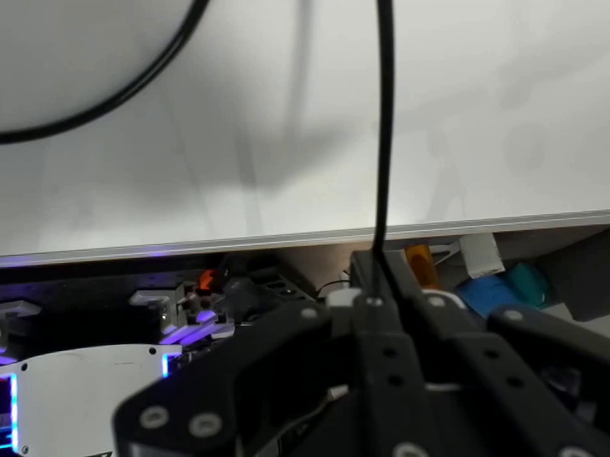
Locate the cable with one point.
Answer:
(386,127)

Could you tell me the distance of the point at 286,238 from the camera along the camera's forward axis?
32.8 cm

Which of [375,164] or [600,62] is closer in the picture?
[600,62]

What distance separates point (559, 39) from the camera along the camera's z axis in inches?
7.22

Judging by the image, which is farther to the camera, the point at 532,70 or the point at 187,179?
the point at 187,179

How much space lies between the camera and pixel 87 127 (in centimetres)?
17.6

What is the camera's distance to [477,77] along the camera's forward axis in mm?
196

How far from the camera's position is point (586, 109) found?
0.241 m

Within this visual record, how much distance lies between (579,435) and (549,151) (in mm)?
245

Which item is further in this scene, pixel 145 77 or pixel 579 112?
pixel 579 112

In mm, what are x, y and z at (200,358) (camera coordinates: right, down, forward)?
(-23, 29, 102)

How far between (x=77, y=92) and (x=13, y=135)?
0.114ft

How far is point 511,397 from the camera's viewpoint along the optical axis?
0.276ft

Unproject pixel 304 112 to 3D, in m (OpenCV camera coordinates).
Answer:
(0.000, -0.048, 0.193)

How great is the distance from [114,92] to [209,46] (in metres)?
0.039

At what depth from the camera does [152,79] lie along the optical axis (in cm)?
15.9

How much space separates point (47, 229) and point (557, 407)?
0.803 ft

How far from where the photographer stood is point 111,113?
0.560 feet
